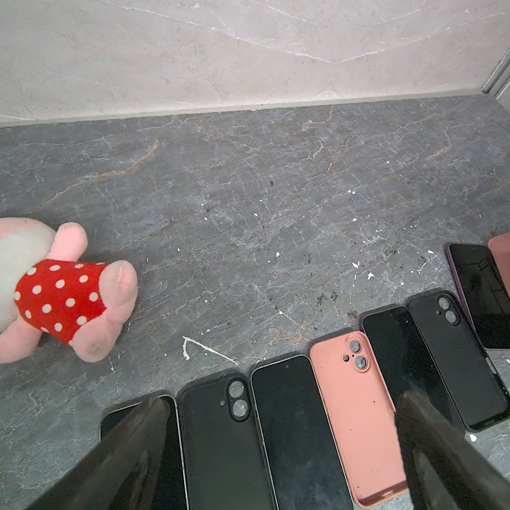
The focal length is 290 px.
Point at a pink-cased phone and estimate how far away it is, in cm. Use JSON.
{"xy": [354, 389], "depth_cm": 33.0}
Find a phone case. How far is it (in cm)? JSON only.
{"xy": [229, 485], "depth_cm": 27.4}
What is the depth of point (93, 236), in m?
0.385
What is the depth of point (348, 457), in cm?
29.9
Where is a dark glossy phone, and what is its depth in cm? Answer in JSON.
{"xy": [301, 451], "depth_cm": 29.5}
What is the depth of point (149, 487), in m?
0.085
